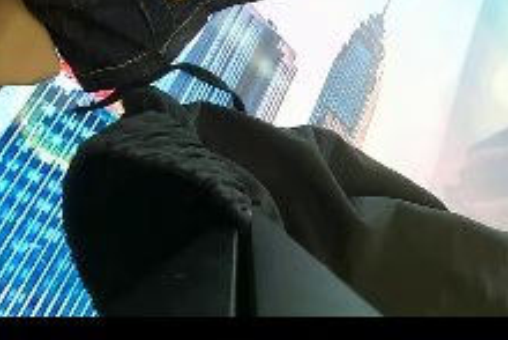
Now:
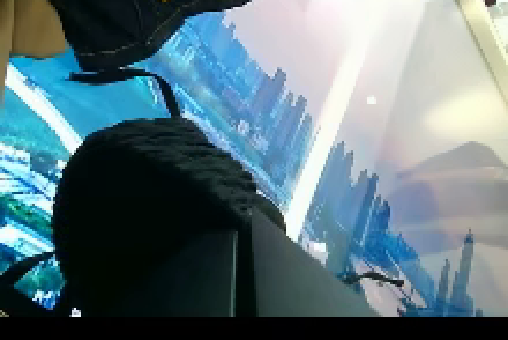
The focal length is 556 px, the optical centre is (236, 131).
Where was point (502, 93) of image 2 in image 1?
out of view
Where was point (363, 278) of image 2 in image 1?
hidden
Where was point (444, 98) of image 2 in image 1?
out of view
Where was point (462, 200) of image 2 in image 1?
out of view
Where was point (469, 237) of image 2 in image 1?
out of view
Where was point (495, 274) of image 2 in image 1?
out of view
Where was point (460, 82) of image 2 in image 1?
out of view
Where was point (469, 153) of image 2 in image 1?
out of view
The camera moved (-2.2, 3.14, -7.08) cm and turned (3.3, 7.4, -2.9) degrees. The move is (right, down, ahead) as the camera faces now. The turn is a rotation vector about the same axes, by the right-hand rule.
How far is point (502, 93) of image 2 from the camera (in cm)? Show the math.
Same point in image 1: out of view, so can't triangulate
Depth by eye ≈ 102.5 cm
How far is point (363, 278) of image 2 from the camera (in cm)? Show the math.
Same point in image 1: hidden, so can't triangulate
Depth by eye ≈ 63.0 cm
